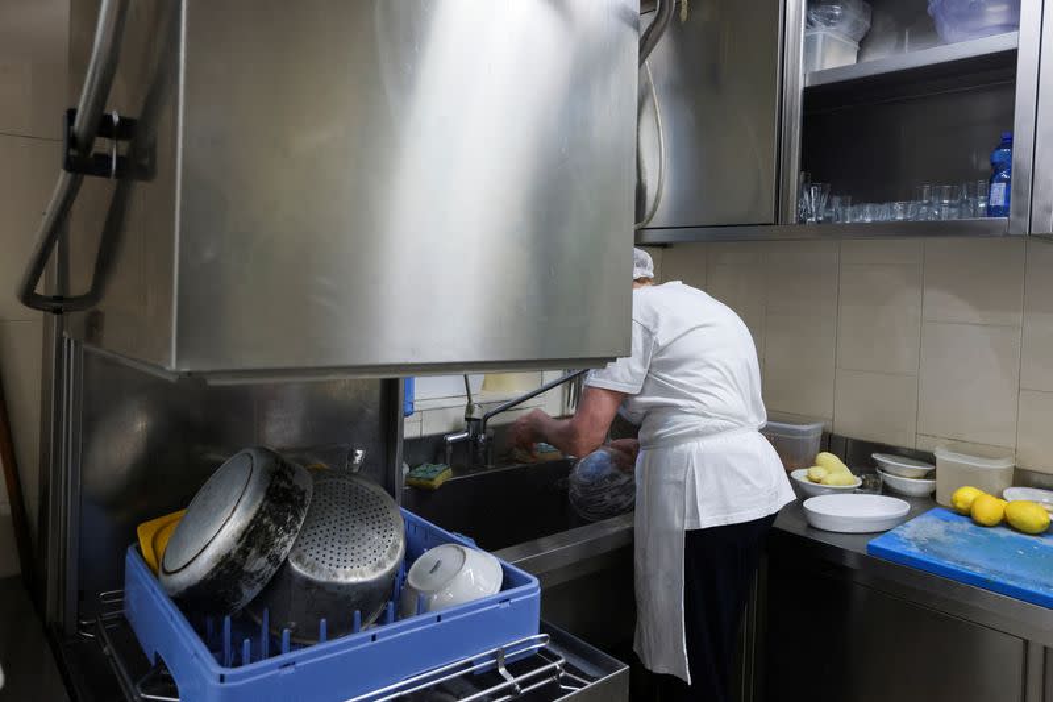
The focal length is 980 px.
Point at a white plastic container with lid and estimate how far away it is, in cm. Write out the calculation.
Position in the image: (972, 472)
Edge pixels: (936, 474), (1015, 465)
Size in pixels = √((1015 − 936)² + (474 − 465)²) = 80 px
Real size ≈ 20.0 cm
Depth = focal length × real size / size in pixels = 980 × 20.0 / 80 = 245.0 cm
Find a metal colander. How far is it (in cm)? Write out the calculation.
Position in the image: (337, 560)
Edge pixels: (294, 639), (378, 485)
Size in pixels = √((378 − 294)² + (639 − 485)²) = 175 px
Real size ≈ 25.2 cm
Depth = focal length × real size / size in pixels = 980 × 25.2 / 175 = 141.1 cm
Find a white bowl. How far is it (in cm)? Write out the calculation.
Position in the image: (856, 513)
Edge pixels: (804, 513), (908, 513)
Size in pixels = 908 − 804 = 104 px
Real size ≈ 25.0 cm
Depth = focal length × real size / size in pixels = 980 × 25.0 / 104 = 235.6 cm
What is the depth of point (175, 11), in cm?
113.1
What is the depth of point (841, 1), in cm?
259.3
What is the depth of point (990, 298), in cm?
255.0
